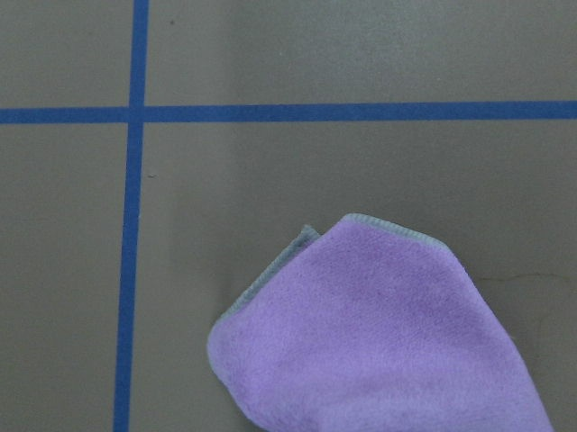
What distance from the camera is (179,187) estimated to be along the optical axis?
0.832 ft

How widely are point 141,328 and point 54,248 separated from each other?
7.6 cm

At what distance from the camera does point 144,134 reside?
258mm

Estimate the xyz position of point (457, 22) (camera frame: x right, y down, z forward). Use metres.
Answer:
(0.096, -0.109, 0.237)

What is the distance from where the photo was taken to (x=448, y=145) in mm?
234

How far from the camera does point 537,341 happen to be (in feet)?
0.73

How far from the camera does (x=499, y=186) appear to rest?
23.0cm

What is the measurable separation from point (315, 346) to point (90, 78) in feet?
0.70

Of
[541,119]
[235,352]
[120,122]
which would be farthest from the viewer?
[120,122]

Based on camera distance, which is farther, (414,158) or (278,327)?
(414,158)

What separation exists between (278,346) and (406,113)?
0.479 feet

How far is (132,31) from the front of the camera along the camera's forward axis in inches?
10.33

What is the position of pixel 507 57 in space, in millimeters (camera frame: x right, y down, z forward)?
(122, -88, 232)

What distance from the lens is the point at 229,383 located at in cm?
20.3

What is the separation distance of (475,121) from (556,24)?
0.07 m

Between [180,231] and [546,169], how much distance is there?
0.21 meters

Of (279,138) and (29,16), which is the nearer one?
(279,138)

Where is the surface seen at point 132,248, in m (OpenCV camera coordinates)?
(-0.097, 0.021, 0.256)

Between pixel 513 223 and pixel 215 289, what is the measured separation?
6.80 inches

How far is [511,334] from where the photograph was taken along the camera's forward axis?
22.6 cm

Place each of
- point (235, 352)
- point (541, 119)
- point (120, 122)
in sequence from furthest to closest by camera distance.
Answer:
point (120, 122) > point (541, 119) > point (235, 352)

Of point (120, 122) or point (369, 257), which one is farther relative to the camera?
point (120, 122)

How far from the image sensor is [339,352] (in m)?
0.21
